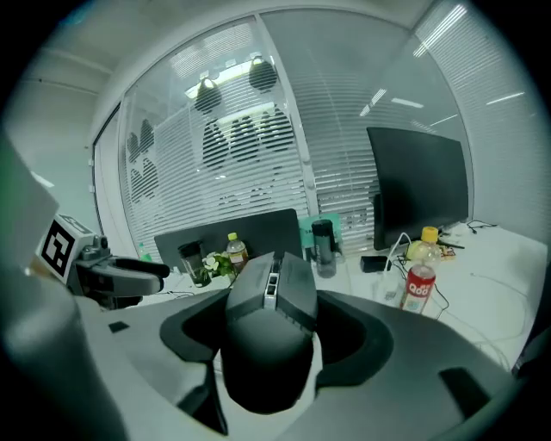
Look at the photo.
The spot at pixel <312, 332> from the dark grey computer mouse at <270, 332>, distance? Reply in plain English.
About 2.8cm apart.

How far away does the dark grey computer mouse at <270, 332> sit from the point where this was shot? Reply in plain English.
It's about 7.4cm away.

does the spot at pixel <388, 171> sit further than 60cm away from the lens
no

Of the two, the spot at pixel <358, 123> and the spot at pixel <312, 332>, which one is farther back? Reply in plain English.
The spot at pixel <358, 123>, it's more distant.

